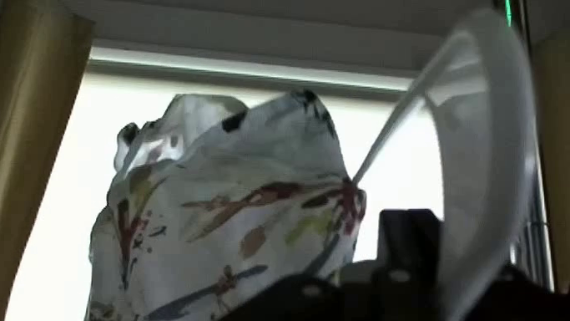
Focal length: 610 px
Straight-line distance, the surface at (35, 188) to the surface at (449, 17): 1.19 m.
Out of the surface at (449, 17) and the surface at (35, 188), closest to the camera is the surface at (35, 188).
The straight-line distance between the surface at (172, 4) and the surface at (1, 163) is 0.71 m.
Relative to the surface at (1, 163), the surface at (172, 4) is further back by 0.54 m.
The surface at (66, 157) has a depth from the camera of 1.39 m.
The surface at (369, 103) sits 1.61 m from the camera.
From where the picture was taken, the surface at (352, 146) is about 1.55 m away.
